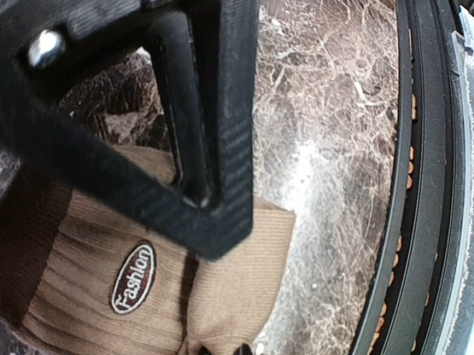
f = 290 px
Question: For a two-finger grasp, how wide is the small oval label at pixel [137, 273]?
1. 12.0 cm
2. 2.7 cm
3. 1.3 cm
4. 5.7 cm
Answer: 3

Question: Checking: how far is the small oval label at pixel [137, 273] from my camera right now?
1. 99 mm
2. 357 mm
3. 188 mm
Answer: 1

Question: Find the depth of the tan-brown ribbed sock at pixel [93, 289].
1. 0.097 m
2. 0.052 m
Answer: 1

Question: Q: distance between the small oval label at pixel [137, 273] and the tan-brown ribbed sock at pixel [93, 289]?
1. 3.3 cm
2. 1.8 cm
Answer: 2

